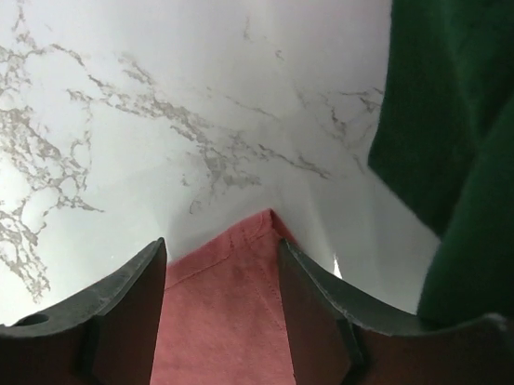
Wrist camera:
[request] the depth at the pink cloth at (223, 368)?
a: 0.108 meters
b: 0.163 meters
[reply] b
[request] teleop check: sideways distance from claw to the pink cloth at (223, 368)?
[reply] Right 0.001 meters
